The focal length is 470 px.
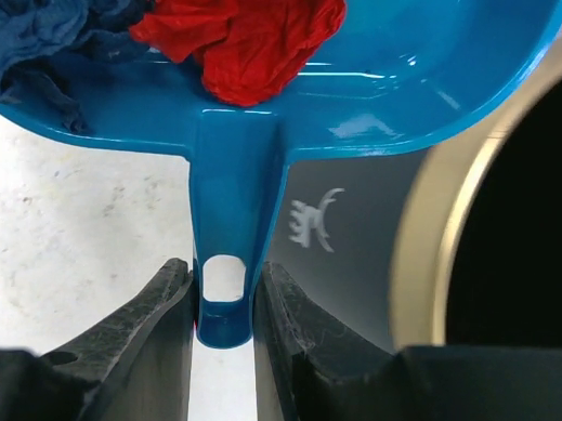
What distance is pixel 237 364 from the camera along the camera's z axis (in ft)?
1.53

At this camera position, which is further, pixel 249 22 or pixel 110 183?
pixel 110 183

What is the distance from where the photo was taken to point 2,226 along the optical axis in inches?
13.99

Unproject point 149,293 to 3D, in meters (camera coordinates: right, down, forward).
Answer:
(-0.031, 0.019, 0.107)

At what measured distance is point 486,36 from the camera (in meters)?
0.10

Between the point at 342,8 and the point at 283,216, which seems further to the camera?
the point at 283,216

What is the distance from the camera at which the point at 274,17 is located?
0.300 ft

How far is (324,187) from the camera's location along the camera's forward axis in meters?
0.28

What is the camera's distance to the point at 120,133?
94mm

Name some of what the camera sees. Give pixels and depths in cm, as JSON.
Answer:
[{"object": "blue dustpan", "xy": [237, 118], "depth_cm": 10.2}]

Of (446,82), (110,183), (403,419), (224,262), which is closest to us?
(403,419)

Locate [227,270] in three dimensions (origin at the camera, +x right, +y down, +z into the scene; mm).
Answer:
(-15, 17, 133)

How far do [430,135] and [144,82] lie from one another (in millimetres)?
62

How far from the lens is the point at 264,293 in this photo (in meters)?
0.12

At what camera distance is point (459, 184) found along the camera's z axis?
0.19 m

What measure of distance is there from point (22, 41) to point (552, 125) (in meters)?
0.33

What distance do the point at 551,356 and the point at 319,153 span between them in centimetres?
6.8

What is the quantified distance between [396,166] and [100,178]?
0.26 metres
